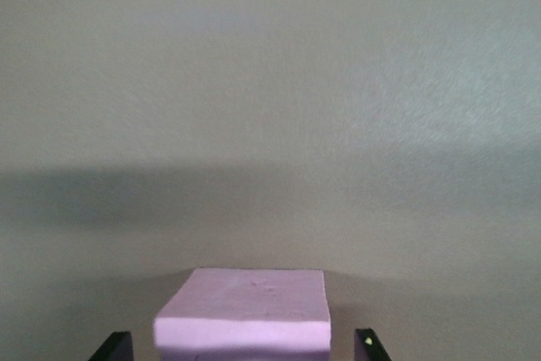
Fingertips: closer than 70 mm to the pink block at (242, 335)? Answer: yes
